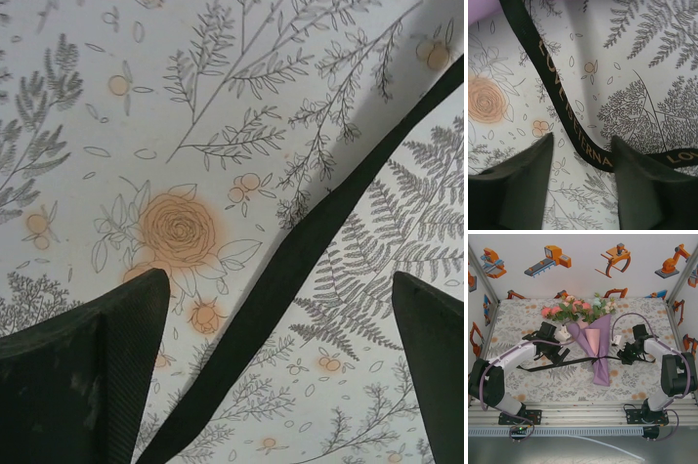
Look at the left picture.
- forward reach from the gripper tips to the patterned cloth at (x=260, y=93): 8.5 cm
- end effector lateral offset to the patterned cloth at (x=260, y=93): left 1.0 cm
